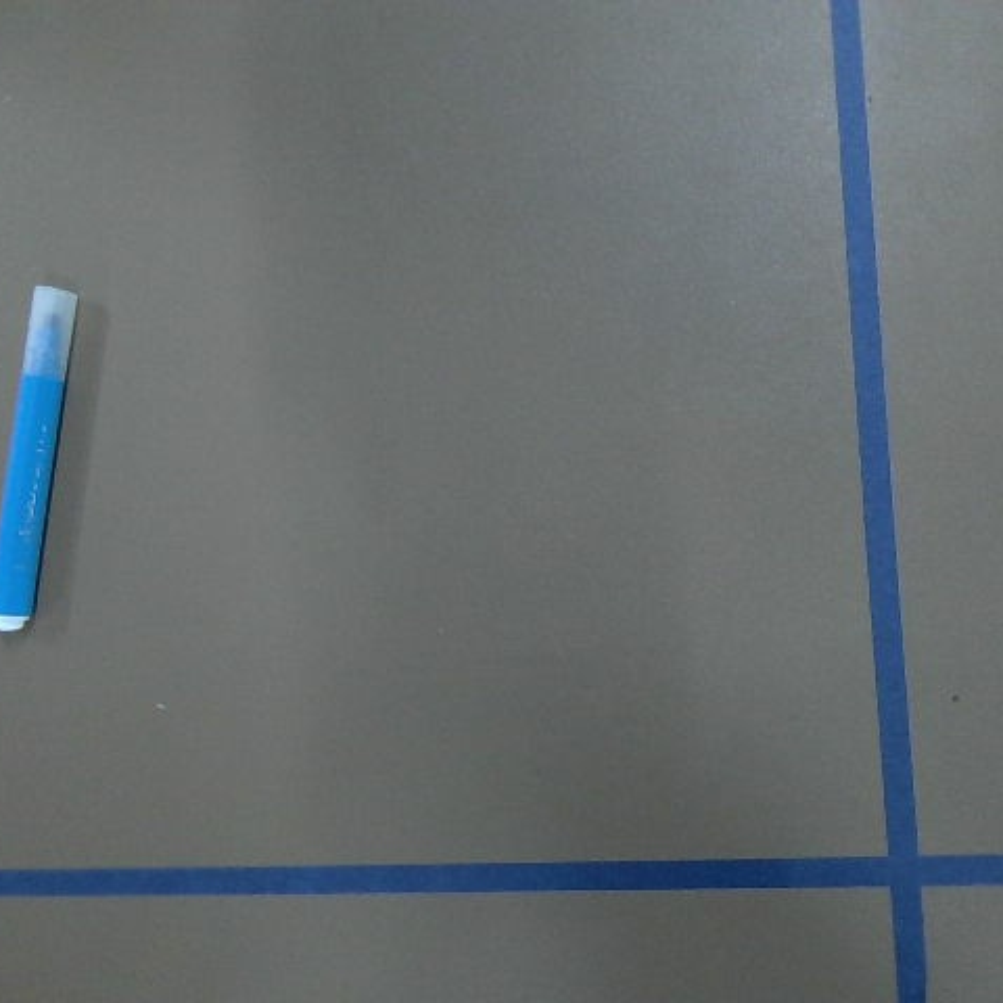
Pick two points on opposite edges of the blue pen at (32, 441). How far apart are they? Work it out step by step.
Physical size ≈ 13.3 cm
Edges: (6, 629), (54, 289)
Apparent size = √((54 - 6)² + (629 - 289)²) = 343 px
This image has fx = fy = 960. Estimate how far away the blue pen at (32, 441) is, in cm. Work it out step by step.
Depth = focal length × physical size / apparent size = 960 × 13.3 / 343 = 37.2 cm
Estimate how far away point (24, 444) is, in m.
0.371
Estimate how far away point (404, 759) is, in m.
0.353
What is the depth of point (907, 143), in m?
0.347
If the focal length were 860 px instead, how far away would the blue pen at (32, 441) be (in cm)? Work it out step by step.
Depth = focal length × physical size / apparent size = 860 × 13.3 / 343 = 33.3 cm
